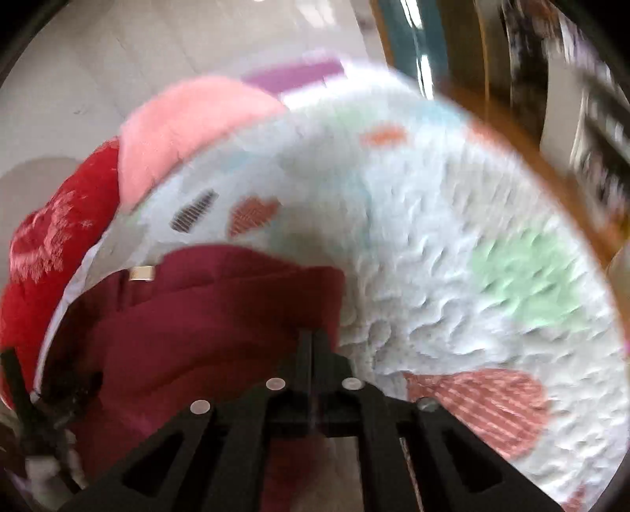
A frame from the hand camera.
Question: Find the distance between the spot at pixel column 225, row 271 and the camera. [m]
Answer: It's roughly 0.191m from the lens.

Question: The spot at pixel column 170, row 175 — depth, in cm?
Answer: The camera is 41.5cm from the spot at pixel column 170, row 175.

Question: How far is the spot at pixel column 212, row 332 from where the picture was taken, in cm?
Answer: Around 15.8cm.

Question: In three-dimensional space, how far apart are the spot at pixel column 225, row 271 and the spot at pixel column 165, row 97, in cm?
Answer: About 53.5cm.

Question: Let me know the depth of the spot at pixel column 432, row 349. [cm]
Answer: 11.7cm or so.

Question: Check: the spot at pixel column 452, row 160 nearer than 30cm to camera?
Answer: yep

